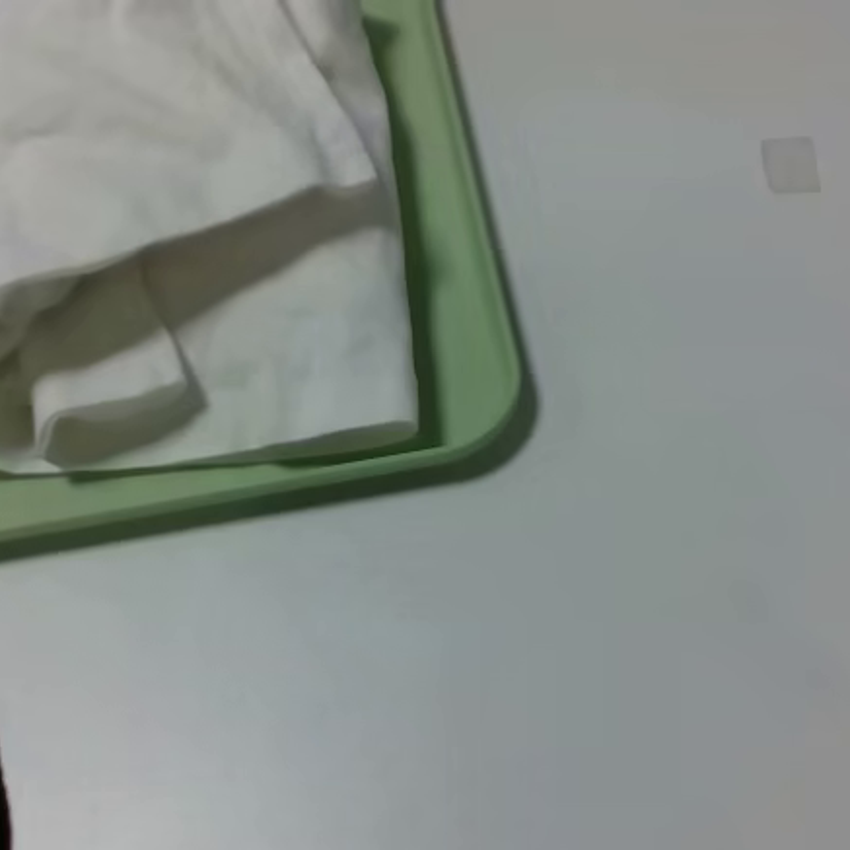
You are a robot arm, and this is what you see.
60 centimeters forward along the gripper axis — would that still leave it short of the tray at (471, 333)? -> No
